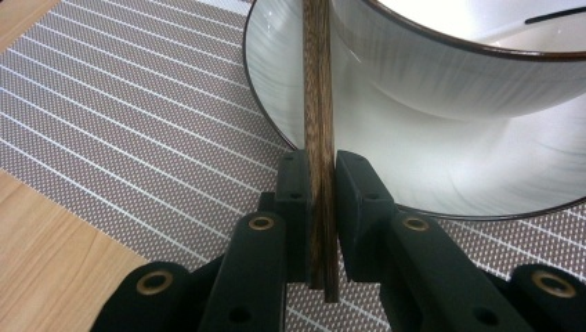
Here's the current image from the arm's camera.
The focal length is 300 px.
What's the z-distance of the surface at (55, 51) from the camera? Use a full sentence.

From the lens, the surface at (55, 51) is about 195 millimeters away.

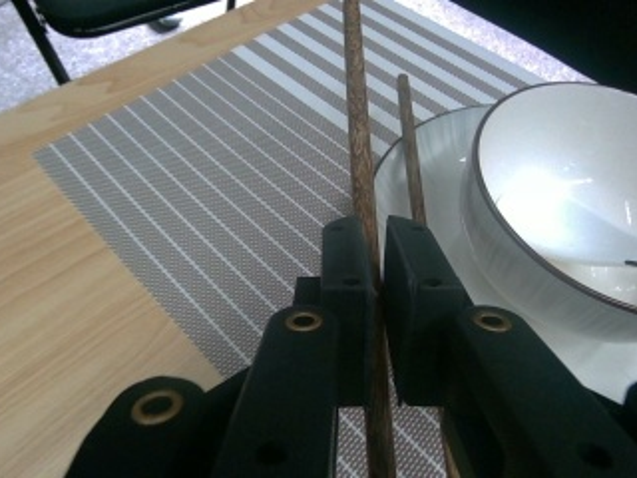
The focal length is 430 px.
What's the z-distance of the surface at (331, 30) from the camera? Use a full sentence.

From the lens, the surface at (331, 30) is about 336 millimeters away.

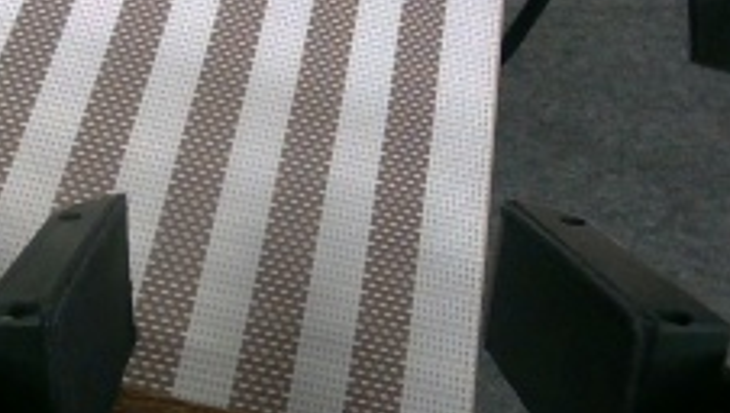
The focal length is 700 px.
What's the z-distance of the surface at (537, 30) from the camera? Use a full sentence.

From the lens, the surface at (537, 30) is about 1073 millimeters away.

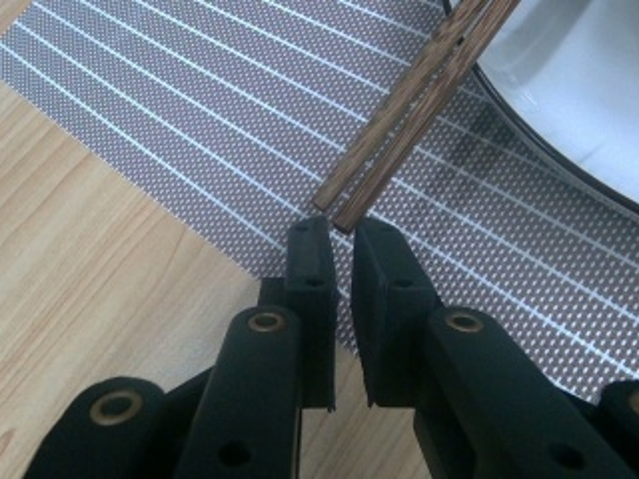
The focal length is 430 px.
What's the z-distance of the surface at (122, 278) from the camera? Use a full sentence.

From the lens, the surface at (122, 278) is about 143 millimeters away.

